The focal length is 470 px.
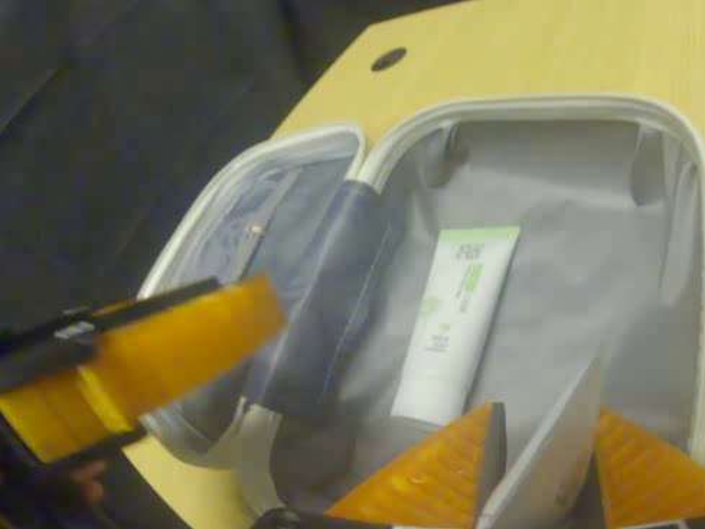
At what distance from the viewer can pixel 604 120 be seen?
8.55 inches

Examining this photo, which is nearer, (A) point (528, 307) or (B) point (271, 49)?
(A) point (528, 307)

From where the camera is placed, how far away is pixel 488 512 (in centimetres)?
8.8

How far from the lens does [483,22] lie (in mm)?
450

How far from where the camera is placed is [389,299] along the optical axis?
0.299m

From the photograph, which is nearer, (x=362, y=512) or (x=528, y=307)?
(x=362, y=512)

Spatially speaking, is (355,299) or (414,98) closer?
(355,299)

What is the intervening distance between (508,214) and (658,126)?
11.6cm

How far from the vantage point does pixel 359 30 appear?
837 millimetres

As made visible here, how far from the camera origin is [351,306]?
28.9cm

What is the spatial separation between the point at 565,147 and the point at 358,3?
755 mm

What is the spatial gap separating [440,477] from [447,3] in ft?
2.742

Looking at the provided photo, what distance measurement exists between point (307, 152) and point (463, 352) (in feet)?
0.894

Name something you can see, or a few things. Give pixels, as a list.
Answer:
- grey tube [547,461]

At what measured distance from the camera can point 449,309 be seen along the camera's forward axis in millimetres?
274

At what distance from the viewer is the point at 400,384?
0.274 meters

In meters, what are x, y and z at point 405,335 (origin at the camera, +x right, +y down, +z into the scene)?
(0.032, 0.050, 0.286)

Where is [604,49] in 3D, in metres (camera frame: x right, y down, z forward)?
(0.208, -0.216, 0.312)
